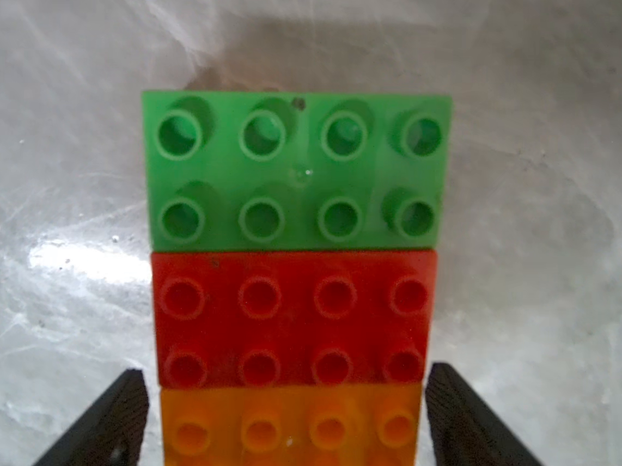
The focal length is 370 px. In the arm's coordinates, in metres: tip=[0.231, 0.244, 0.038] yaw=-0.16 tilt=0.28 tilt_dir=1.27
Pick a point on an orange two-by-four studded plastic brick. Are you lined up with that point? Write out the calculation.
Orange two-by-four studded plastic brick: pixel (290, 445)
Going straight down, the gripper lands at: (278, 390)
Gap right in the picture ≈ 0.002 m
Gap up in the picture ≈ -0.006 m
Picture right, in the arm's axes = (cos(yaw), sin(yaw)) = (cos(-0.16), sin(-0.16)) = (0.987, -0.159)
Picture up, in the arm's axes = (-sin(yaw), cos(yaw)) = (0.159, 0.987)
Move = gap right × picture right + gap up × picture up = 0.002 × (0.987, -0.159) + (-0.006) × (0.159, 0.987) = (0.001, -0.006) m
New position = tip + move = (0.231, 0.244) + (0.001, -0.006) = (0.232, 0.238) m
Length of the move = √(0.001² + (-0.006)²) = 0.006 m
Lined up (within 0.02 m)? 0.006 < 0.02, so yes
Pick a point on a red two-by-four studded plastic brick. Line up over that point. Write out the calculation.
Red two-by-four studded plastic brick: pixel (292, 320)
Going straight down, the gripper lands at: (278, 390)
Gap right in the picture ≈ 0.002 m
Gap up in the picture ≈ 0.025 m
Picture right, in the arm's axes = (cos(yaw), sin(yaw)) = (cos(-0.16), sin(-0.16)) = (0.987, -0.159)
Picture up, in the arm's axes = (-sin(yaw), cos(yaw)) = (0.159, 0.987)
Move = gap right × picture right + gap up × picture up = 0.002 × (0.987, -0.159) + 0.025 × (0.159, 0.987) = (0.006, 0.024) m
New position = tip + move = (0.231, 0.244) + (0.006, 0.024) = (0.237, 0.268) m
Length of the move = √(0.006² + 0.024²) = 0.025 m
Lined up before moving (within 0.02 m)? 0.025 ≥ 0.02, so no
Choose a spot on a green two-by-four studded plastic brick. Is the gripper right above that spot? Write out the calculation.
Green two-by-four studded plastic brick: pixel (297, 170)
Going straight down, the gripper lands at: (278, 390)
Gap right in the picture ≈ 0.003 m
Gap up in the picture ≈ 0.056 m
Picture right, in the arm's axes = (cos(yaw), sin(yaw)) = (cos(-0.16), sin(-0.16)) = (0.987, -0.159)
Picture up, in the arm's axes = (-sin(yaw), cos(yaw)) = (0.159, 0.987)
Move = gap right × picture right + gap up × picture up = 0.003 × (0.987, -0.159) + 0.056 × (0.159, 0.987) = (0.012, 0.055) m
New position = tip + move = (0.231, 0.244) + (0.012, 0.055) = (0.243, 0.299) m
Length of the move = √(0.012² + 0.055²) = 0.056 m
Lined up (within 0.02 m)? 0.056 ≥ 0.02, so no
